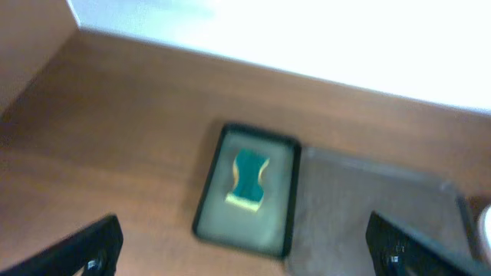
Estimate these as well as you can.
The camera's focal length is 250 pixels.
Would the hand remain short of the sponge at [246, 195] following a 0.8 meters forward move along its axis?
No
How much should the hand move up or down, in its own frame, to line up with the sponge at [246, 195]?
0.252 meters down
